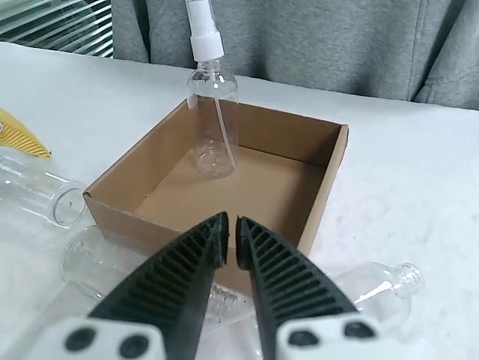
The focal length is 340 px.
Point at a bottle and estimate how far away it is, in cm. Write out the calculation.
Position in the image: (212, 84)
Edge pixels: (188, 89), (237, 88)
Apparent size = √((237 - 188)² + (89 - 88)²) = 49 px
True size ≈ 4.0 cm
Distance = focal length × true size / apparent size = 340 × 4.0 / 49 = 27.8 cm
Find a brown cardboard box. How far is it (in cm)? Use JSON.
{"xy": [152, 195], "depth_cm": 29.1}
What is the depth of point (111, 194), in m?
0.246
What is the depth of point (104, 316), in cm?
8.2
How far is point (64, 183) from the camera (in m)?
0.309
